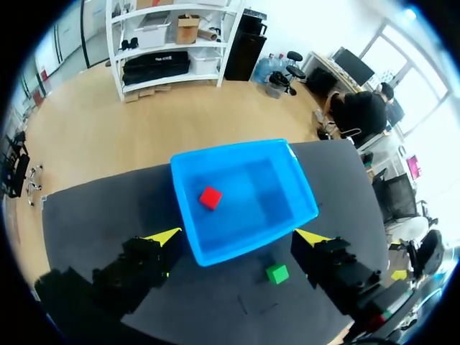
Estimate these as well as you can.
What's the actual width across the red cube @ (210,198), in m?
roughly 0.030 m
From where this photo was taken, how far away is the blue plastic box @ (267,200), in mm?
roughly 307 mm
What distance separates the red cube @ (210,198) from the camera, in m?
roughly 0.245 m
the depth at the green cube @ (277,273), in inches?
roughly 8.9 in
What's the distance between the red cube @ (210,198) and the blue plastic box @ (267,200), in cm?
roughly 12.5 cm
